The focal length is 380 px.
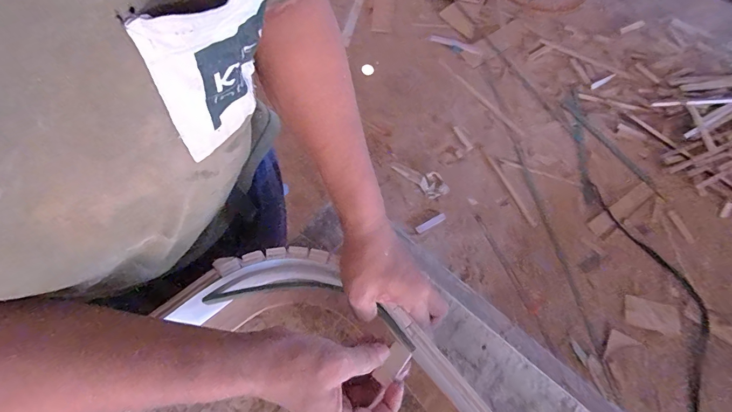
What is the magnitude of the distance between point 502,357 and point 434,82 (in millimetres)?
1403

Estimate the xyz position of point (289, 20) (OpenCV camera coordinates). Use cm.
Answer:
(-6.7, -16.2, 33.4)

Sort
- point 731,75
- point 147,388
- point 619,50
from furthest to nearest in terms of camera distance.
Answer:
1. point 619,50
2. point 731,75
3. point 147,388

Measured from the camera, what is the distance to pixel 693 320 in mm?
1238

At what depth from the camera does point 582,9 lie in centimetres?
170.5

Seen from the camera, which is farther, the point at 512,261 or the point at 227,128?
the point at 512,261

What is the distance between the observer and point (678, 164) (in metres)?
1.40

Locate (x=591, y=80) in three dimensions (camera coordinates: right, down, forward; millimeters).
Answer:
(937, -522, 1585)

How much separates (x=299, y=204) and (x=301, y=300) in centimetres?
13.4

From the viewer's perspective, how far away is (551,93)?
62.36 inches

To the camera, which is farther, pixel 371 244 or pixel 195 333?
pixel 371 244

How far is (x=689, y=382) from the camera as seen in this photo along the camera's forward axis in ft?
3.81

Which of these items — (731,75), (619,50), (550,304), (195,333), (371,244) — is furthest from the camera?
(619,50)

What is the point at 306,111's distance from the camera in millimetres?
356

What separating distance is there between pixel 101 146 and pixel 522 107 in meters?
1.62

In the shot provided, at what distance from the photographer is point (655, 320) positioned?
1239mm

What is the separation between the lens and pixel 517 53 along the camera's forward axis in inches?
66.45

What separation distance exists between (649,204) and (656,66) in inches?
22.77

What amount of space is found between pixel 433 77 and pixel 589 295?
1.05 m

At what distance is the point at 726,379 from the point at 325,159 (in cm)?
148.0

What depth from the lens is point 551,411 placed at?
0.44m

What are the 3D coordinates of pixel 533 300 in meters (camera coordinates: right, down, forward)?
(0.561, 0.314, 1.272)

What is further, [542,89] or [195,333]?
[542,89]
